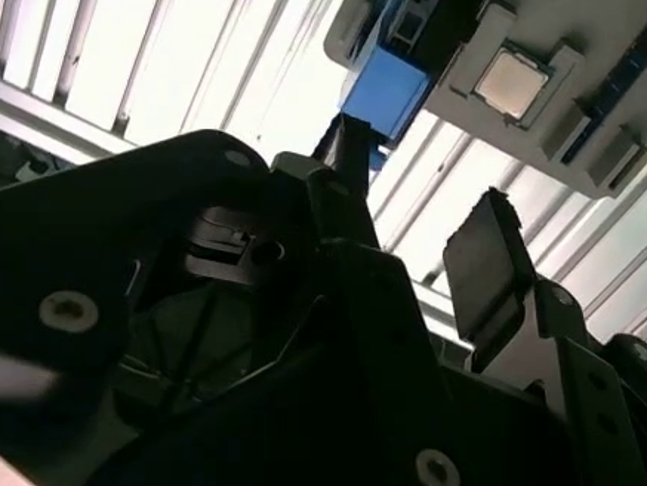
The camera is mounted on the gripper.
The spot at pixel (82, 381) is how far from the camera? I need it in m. 0.064 meters
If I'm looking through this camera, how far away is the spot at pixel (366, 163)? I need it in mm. 131 millimeters
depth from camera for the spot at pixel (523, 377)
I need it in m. 0.101 meters
